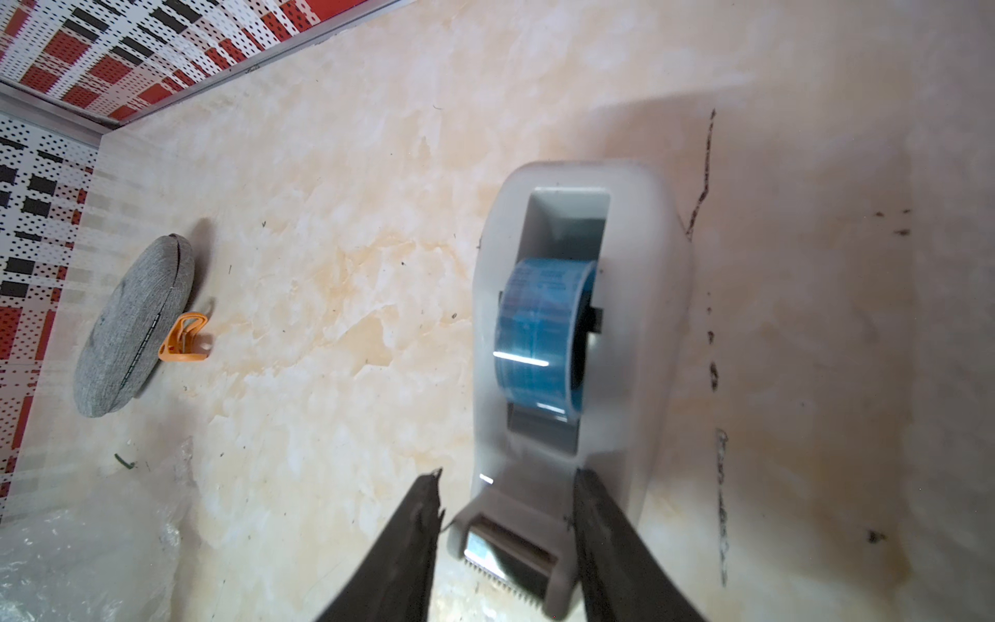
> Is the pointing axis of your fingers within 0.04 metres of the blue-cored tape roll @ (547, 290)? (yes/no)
no
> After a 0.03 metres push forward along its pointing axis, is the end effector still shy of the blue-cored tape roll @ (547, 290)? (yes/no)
no
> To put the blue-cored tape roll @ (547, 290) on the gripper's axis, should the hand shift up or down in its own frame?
up
